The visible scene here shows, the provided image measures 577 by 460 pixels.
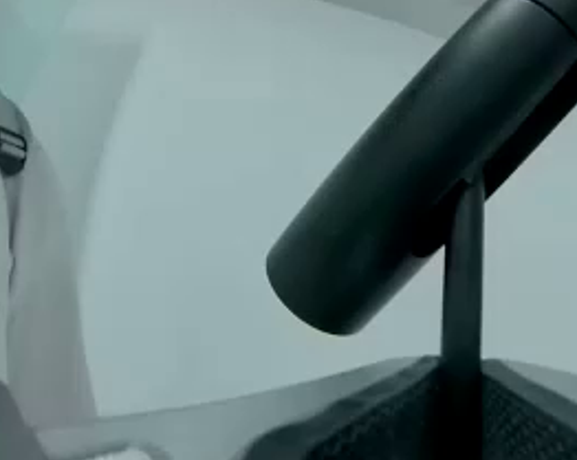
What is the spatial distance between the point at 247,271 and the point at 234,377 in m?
0.275

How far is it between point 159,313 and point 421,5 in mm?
1952

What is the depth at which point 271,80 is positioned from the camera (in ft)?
3.668

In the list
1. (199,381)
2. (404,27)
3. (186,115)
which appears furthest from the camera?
(404,27)

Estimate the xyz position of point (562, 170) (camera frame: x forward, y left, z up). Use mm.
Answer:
(1202, -1280, 281)

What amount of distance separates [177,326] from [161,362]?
0.097 m

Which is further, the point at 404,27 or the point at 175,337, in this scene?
the point at 404,27

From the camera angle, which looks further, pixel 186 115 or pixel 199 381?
pixel 186 115

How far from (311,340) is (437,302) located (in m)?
0.409

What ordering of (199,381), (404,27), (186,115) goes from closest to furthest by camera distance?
(199,381), (186,115), (404,27)

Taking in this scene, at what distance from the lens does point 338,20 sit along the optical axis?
1.221 metres

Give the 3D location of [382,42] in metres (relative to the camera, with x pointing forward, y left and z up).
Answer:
(1.215, -0.324, 0.764)

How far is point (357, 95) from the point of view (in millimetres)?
1141

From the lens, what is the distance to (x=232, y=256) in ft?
3.194

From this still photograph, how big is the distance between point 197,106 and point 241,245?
449 mm

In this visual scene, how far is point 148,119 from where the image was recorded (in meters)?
1.043

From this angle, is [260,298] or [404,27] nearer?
[260,298]

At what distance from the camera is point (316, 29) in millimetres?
1196

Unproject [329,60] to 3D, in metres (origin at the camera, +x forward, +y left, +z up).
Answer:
(1.165, -0.111, 0.618)

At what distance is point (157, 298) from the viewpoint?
0.935 m

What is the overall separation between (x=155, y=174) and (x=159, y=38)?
1.606ft

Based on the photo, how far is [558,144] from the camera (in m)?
1.242

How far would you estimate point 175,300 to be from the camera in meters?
0.937
